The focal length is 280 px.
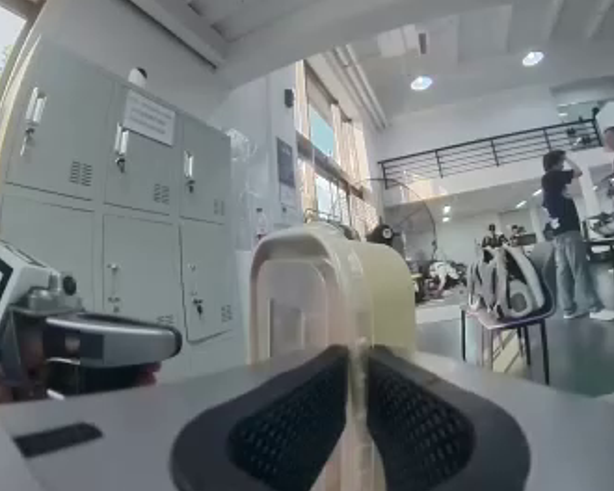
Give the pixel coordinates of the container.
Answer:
(326, 287)

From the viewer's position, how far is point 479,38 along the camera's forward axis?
382.7 cm

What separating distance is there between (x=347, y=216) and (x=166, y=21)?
165.48 inches

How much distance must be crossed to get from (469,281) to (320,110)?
4.330 metres

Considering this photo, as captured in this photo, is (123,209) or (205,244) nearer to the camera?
(123,209)

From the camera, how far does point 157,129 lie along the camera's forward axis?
37.98 inches

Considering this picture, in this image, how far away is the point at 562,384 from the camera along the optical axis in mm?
1113

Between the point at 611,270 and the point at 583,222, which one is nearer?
the point at 583,222

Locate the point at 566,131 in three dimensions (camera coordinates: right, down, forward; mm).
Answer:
(5997, -2600, 4481)

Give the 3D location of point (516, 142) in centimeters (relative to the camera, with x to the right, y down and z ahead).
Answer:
(488.2, -239.3, 515.9)

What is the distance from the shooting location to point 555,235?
6.436 feet

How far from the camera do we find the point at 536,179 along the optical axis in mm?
4952

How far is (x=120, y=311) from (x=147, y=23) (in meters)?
1.623

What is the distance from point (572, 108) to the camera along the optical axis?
429.0 centimetres

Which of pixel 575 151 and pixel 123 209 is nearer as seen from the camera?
pixel 123 209

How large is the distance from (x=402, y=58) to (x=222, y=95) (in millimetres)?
4470

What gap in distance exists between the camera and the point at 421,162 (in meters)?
6.268

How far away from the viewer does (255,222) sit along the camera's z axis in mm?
1477
